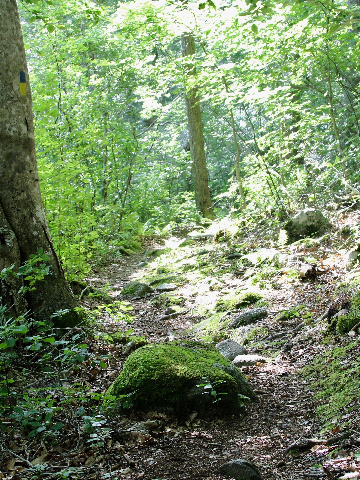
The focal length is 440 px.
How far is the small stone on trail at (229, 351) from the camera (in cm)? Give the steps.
Edge pixels: (215, 345), (247, 353)
Real size ≈ 36.7 cm
Size in pixels = sqrt((247 - 215)^2 + (353 - 345)^2) = 33 px
Distance from the camera = focal length * real size / size in pixels = 440 * 36.7 / 33 = 489.3 cm
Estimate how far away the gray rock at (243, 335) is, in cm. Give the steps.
Edge pixels: (251, 325), (240, 344)
Real size ≈ 28.5 cm
Size in pixels = sqrt((251 - 240)^2 + (344 - 325)^2) = 22 px
Distance from the camera = focal length * real size / size in pixels = 440 * 28.5 / 22 = 570.0 cm
